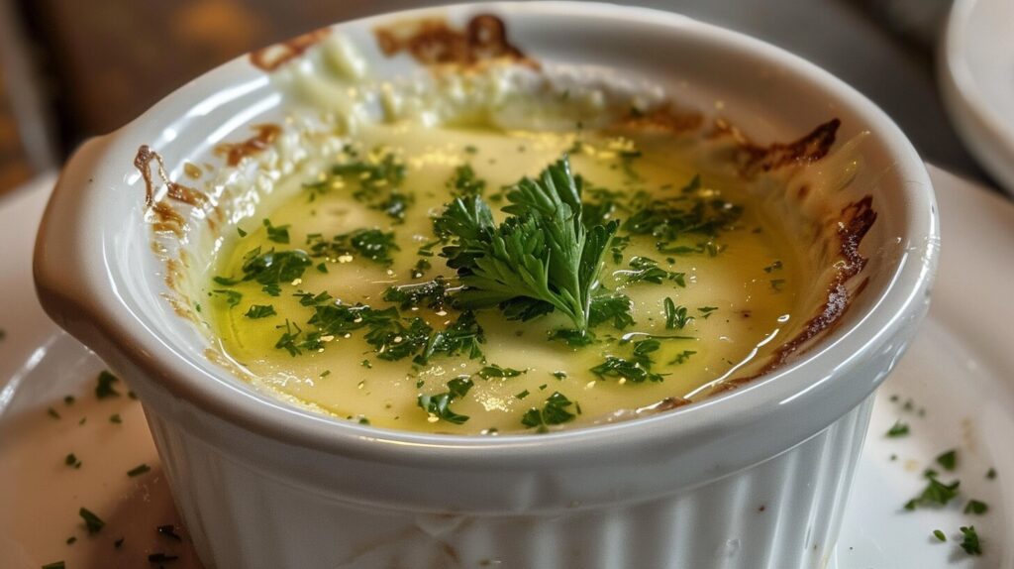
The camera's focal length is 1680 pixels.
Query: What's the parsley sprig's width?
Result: roughly 1.8 centimetres
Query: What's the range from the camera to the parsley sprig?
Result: About 18.0 centimetres from the camera.
